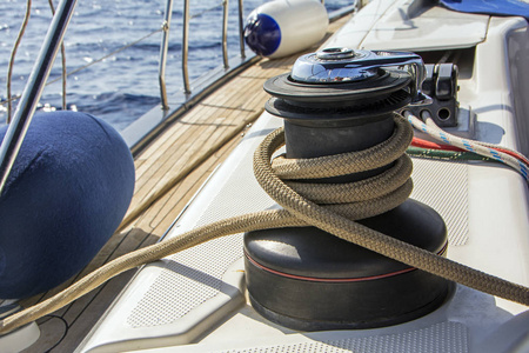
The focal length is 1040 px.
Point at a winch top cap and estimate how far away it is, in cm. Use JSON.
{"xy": [352, 65], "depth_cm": 76.6}
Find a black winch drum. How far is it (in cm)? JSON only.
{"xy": [322, 257], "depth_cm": 76.9}
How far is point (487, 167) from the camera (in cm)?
106.0
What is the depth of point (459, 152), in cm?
110.0
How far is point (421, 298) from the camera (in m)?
0.789
